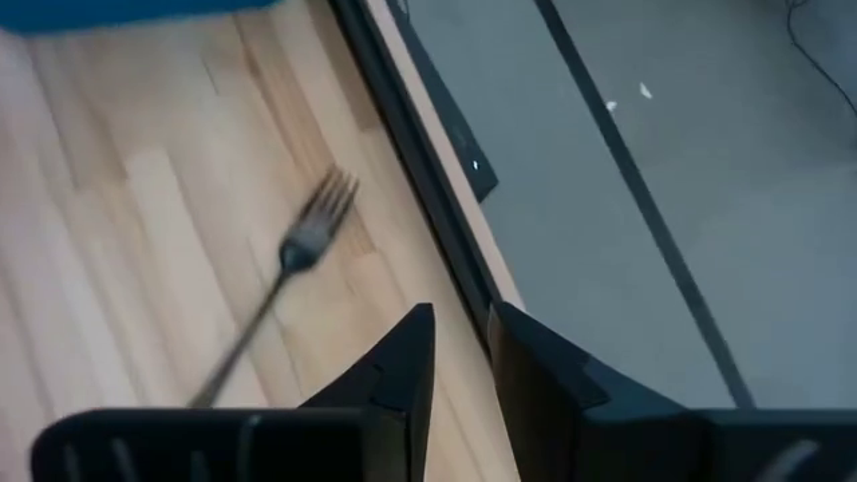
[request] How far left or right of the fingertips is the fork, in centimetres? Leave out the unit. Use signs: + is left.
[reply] 8.2
